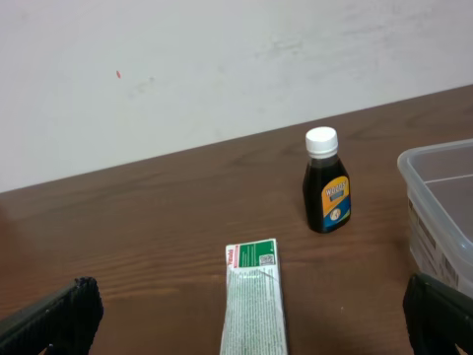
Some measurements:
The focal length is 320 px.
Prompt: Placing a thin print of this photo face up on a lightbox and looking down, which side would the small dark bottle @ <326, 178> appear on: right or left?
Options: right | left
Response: right

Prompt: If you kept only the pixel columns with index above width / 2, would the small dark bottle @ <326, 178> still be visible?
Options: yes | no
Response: yes

